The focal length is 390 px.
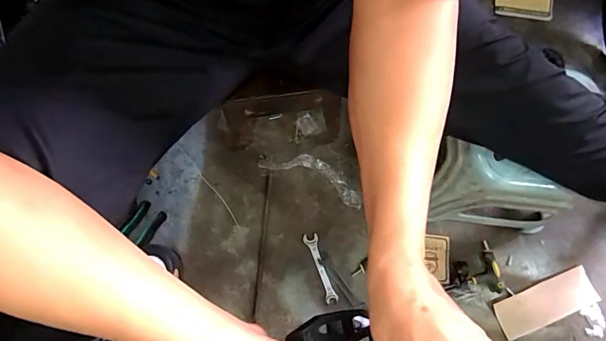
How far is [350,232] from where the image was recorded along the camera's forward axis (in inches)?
30.56

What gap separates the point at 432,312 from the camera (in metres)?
0.261

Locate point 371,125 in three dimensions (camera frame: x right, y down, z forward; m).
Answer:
(0.057, -0.038, 0.327)

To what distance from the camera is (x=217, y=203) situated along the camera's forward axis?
79.7 cm

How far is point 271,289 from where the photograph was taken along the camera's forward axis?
2.500 feet

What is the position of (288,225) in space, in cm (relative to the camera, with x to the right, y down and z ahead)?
(-3.0, 11.1, 78.7)

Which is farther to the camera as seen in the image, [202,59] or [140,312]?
[202,59]

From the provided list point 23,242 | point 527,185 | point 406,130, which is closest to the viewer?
point 23,242

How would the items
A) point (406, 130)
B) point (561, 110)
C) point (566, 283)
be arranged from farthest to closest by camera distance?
point (566, 283) > point (561, 110) > point (406, 130)

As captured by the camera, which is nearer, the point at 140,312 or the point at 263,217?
the point at 140,312

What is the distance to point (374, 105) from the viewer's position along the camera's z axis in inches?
12.87

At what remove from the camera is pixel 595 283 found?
77.2 centimetres

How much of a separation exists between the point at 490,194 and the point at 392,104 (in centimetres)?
38.5

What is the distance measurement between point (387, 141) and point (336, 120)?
1.361 ft

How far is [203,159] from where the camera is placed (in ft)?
2.699

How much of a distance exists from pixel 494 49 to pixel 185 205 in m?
0.622

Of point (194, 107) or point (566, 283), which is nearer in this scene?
point (194, 107)

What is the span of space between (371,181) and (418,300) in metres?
0.099

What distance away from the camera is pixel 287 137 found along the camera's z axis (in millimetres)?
826

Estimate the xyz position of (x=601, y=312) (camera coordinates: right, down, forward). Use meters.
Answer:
(0.582, 0.277, 0.755)

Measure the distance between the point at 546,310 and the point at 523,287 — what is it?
59mm

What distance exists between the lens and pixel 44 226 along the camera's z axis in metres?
0.247

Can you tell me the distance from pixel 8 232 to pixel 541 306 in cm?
86.4
